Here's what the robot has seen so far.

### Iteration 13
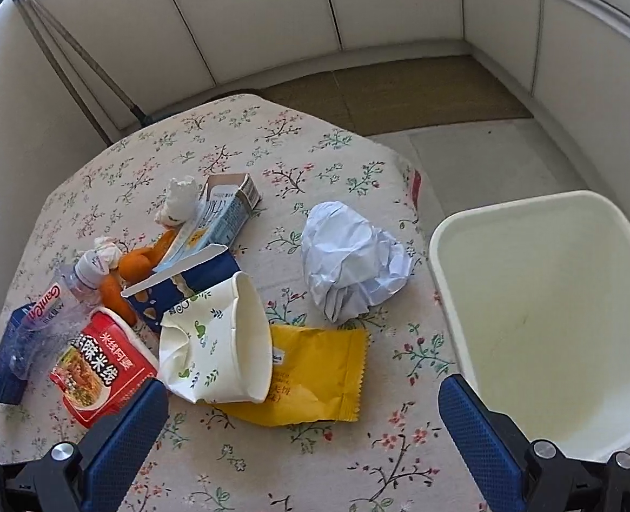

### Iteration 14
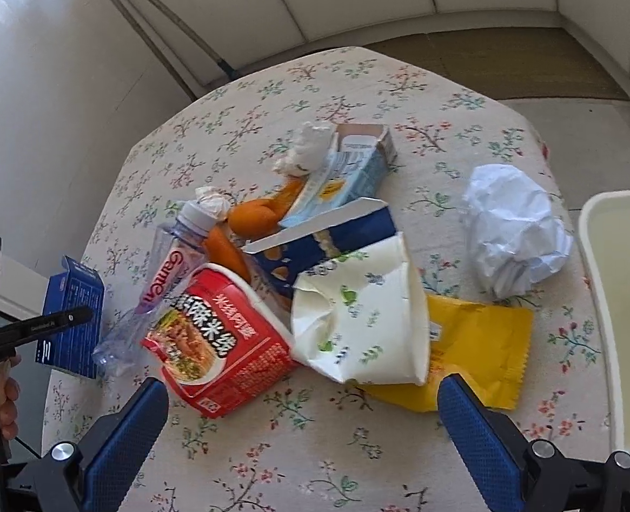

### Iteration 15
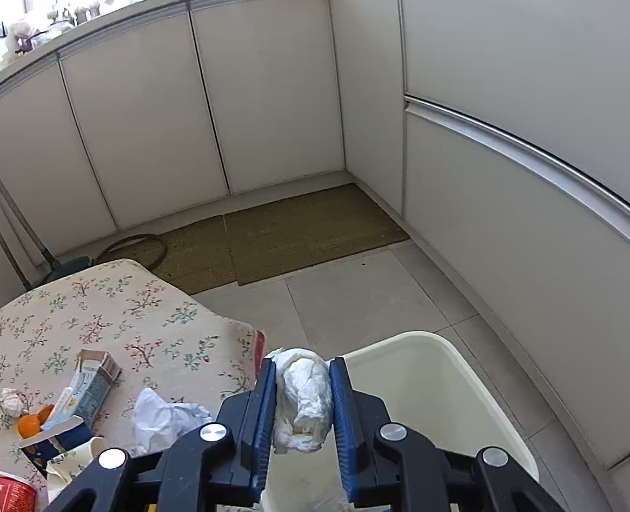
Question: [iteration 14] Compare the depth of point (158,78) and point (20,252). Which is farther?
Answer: point (158,78)

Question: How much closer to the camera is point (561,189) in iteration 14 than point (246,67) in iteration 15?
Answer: 14.9 inches

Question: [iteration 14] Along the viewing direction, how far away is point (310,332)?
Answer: about 8.0 inches

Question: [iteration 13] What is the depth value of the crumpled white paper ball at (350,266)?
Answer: about 7.8 inches

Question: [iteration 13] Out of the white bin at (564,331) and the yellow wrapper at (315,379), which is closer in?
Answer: the yellow wrapper

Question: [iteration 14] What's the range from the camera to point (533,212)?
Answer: about 6.3 inches

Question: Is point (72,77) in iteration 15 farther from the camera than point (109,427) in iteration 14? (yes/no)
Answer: yes

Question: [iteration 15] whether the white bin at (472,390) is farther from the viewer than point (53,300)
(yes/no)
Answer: no

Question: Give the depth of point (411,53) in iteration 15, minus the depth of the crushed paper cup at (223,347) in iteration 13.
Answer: 14.5 inches

